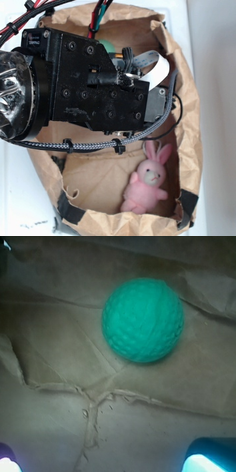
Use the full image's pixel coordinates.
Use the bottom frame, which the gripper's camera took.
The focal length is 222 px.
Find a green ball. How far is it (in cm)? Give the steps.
Position in the image: (142, 319)
Opposite edges: (143, 278), (143, 363)
Apparent size = 363 − 278 = 85 px
Real size ≈ 4.0 cm
Distance = focal length × real size / apparent size = 222 × 4.0 / 85 = 10.4 cm
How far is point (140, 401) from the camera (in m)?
0.123
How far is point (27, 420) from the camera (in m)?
0.122
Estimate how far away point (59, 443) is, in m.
0.119
